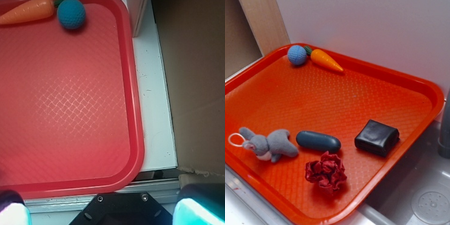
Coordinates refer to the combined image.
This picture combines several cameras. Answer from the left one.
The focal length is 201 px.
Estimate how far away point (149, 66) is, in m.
0.301
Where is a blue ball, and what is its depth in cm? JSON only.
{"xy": [71, 13], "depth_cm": 27.4}
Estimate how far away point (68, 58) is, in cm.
30.3
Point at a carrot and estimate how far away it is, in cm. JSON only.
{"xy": [25, 11], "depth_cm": 28.8}
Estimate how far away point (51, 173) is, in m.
0.289
